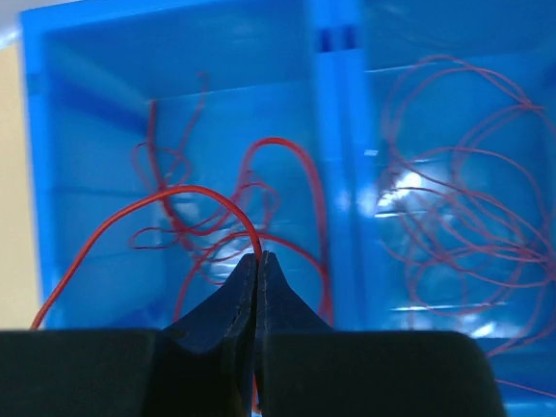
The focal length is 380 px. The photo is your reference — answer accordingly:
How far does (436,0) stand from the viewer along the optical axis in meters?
0.18

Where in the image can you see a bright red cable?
(149, 200)

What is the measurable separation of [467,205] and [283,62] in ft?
0.51

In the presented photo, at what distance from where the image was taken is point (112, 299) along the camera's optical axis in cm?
21.8

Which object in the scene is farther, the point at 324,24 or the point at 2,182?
the point at 2,182

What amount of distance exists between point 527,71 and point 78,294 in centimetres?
30.4

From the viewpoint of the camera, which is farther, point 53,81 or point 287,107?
point 287,107

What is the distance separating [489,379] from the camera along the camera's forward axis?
32mm

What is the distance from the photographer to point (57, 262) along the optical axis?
0.18 meters

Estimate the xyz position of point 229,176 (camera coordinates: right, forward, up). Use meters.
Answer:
(-0.035, 0.277, 0.023)

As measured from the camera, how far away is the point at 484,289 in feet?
0.84

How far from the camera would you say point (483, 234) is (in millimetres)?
257

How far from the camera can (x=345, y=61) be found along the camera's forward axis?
0.535 feet

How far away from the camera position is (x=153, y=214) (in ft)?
0.91

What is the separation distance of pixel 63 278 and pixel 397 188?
0.21 metres

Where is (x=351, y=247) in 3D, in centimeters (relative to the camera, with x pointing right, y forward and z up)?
(3.1, 16.1, -1.6)

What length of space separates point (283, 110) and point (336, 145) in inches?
4.67

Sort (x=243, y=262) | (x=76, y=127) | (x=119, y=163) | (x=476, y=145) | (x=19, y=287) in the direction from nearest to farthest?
(x=243, y=262)
(x=76, y=127)
(x=119, y=163)
(x=476, y=145)
(x=19, y=287)
